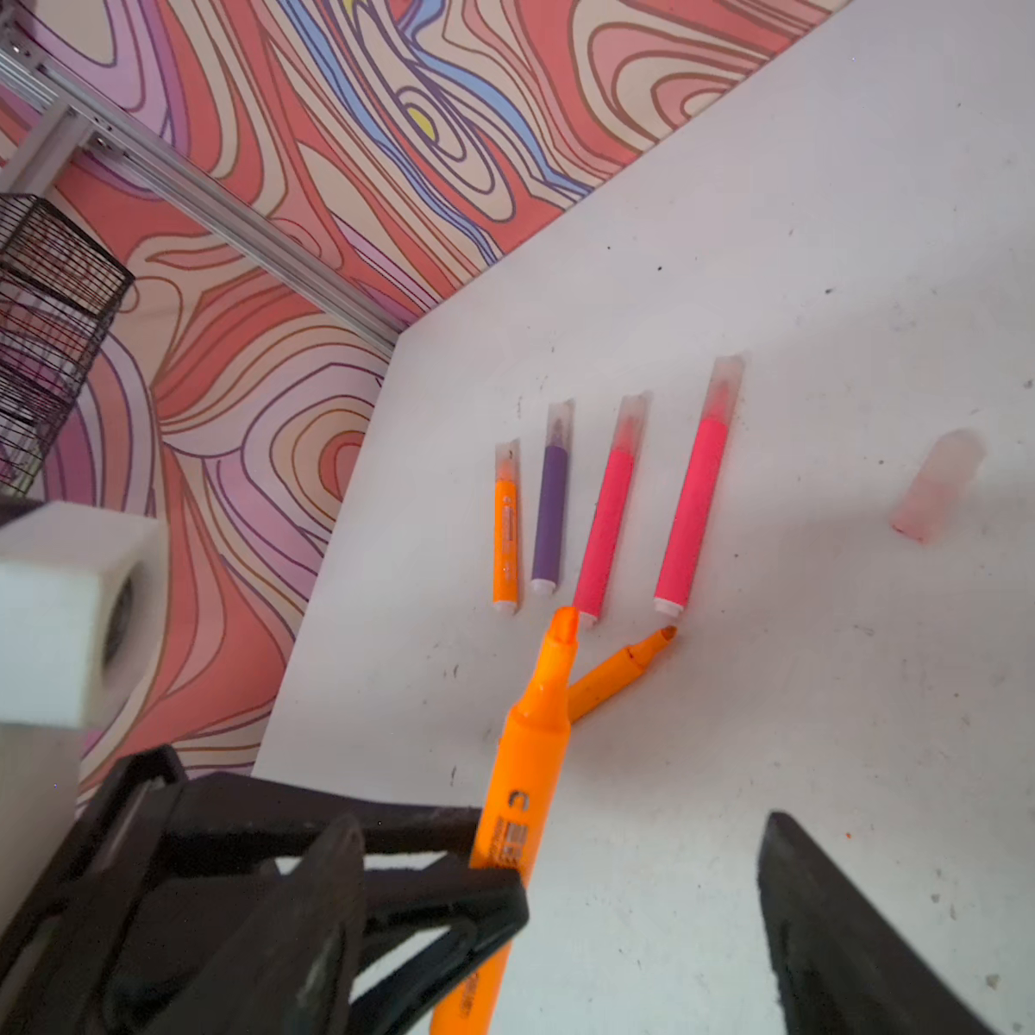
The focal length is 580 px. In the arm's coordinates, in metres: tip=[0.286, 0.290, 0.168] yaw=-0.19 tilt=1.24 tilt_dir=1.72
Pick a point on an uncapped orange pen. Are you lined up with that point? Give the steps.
Uncapped orange pen: at (617, 675)
Where the gripper would land if lowered straight down: (886, 902)
Gap right in the picture ≈ -0.090 m
Gap up in the picture ≈ 0.093 m
Picture right, in the arm's axes = (cos(yaw), sin(yaw)) = (cos(-0.19), sin(-0.19)) = (0.982, -0.189)
Picture up, in the arm's axes = (-sin(yaw), cos(yaw)) = (0.189, 0.982)
Move = gap right × picture right + gap up × picture up = -0.090 × (0.982, -0.189) + 0.093 × (0.189, 0.982) = (-0.071, 0.108) m
New position = tip + move = (0.286, 0.290) + (-0.071, 0.108) = (0.215, 0.398) m
Distance to move = √((-0.071)² + 0.108²) = 0.129 m
Lined up (within 0.02 m)? 0.129 ≥ 0.02, so no
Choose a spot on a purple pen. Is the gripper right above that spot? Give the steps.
Purple pen: at (551, 511)
Where the gripper would land if lowered straight down: (886, 902)
Gap right in the picture ≈ -0.133 m
Gap up in the picture ≈ 0.208 m
Picture right, in the arm's axes = (cos(yaw), sin(yaw)) = (cos(-0.19), sin(-0.19)) = (0.982, -0.189)
Picture up, in the arm's axes = (-sin(yaw), cos(yaw)) = (0.189, 0.982)
Move = gap right × picture right + gap up × picture up = -0.133 × (0.982, -0.189) + 0.208 × (0.189, 0.982) = (-0.091, 0.229) m
New position = tip + move = (0.286, 0.290) + (-0.091, 0.229) = (0.195, 0.519) m
Distance to move = √((-0.091)² + 0.229²) = 0.246 m
Lined up (within 0.02 m)? 0.246 ≥ 0.02, so no
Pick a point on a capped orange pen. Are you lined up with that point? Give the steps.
Capped orange pen: at (505, 537)
Where the gripper would land if lowered straight down: (886, 902)
Gap right in the picture ≈ -0.173 m
Gap up in the picture ≈ 0.208 m
Picture right, in the arm's axes = (cos(yaw), sin(yaw)) = (cos(-0.19), sin(-0.19)) = (0.982, -0.189)
Picture up, in the arm's axes = (-sin(yaw), cos(yaw)) = (0.189, 0.982)
Move = gap right × picture right + gap up × picture up = -0.173 × (0.982, -0.189) + 0.208 × (0.189, 0.982) = (-0.131, 0.237) m
New position = tip + move = (0.286, 0.290) + (-0.131, 0.237) = (0.155, 0.527) m
Distance to move = √((-0.131)² + 0.237²) = 0.271 m
Lined up (within 0.02 m)? 0.271 ≥ 0.02, so no
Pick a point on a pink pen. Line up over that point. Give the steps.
Pink pen: at (607, 520)
Where the gripper would land if lowered straight down: (886, 902)
Gap right in the picture ≈ -0.088 m
Gap up in the picture ≈ 0.179 m
Picture right, in the arm's axes = (cos(yaw), sin(yaw)) = (cos(-0.19), sin(-0.19)) = (0.982, -0.189)
Picture up, in the arm's axes = (-sin(yaw), cos(yaw)) = (0.189, 0.982)
Move = gap right × picture right + gap up × picture up = -0.088 × (0.982, -0.189) + 0.179 × (0.189, 0.982) = (-0.053, 0.192) m
New position = tip + move = (0.286, 0.290) + (-0.053, 0.192) = (0.233, 0.482) m
Distance to move = √((-0.053)² + 0.192²) = 0.199 m
Already lined up (within 0.02 m)? 0.199 ≥ 0.02, so no
